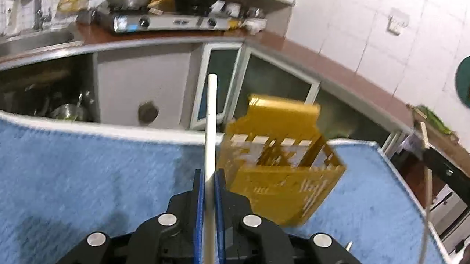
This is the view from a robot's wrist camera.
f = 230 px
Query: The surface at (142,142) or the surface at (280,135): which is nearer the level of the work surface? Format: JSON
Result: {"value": "surface at (142,142)"}
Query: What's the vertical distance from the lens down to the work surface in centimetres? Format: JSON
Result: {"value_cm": 27.0}
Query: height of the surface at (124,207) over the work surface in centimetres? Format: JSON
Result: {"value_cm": 0.0}
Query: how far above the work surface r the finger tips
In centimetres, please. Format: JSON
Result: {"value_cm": 16.9}
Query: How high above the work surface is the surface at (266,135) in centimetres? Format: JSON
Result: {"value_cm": 11.0}
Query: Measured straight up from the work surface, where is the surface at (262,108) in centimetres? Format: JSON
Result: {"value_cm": 14.8}
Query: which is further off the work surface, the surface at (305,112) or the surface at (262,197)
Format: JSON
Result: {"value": "surface at (305,112)"}
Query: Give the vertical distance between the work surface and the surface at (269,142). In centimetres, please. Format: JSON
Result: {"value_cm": 10.0}
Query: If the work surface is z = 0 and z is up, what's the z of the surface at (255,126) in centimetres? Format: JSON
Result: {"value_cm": 12.2}
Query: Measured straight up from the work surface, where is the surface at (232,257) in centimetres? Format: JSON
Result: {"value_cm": 20.3}
